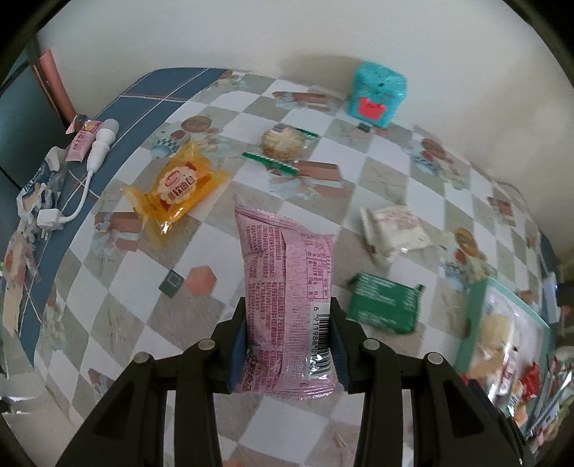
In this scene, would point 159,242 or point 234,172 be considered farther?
point 234,172

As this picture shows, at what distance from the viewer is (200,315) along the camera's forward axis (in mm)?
185

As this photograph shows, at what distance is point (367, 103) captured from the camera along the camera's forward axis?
263mm

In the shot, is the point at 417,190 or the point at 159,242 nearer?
the point at 159,242

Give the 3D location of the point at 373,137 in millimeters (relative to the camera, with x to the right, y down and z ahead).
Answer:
(132, -164, 285)

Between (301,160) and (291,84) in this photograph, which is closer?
(301,160)

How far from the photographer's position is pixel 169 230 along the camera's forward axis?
0.213 m

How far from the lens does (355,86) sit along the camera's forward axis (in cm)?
24.9

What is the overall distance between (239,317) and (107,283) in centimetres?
20.3

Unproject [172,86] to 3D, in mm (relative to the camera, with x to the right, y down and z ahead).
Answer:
(-242, -340, 328)

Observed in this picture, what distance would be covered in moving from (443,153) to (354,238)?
265mm

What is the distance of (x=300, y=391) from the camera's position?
88 mm

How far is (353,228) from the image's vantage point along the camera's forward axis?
22.6cm

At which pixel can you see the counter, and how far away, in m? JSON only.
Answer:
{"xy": [118, 313], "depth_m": 0.176}

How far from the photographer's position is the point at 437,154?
0.289 meters

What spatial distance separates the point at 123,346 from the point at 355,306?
231 millimetres

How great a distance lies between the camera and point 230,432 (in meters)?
0.145

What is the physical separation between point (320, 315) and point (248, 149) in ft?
0.765
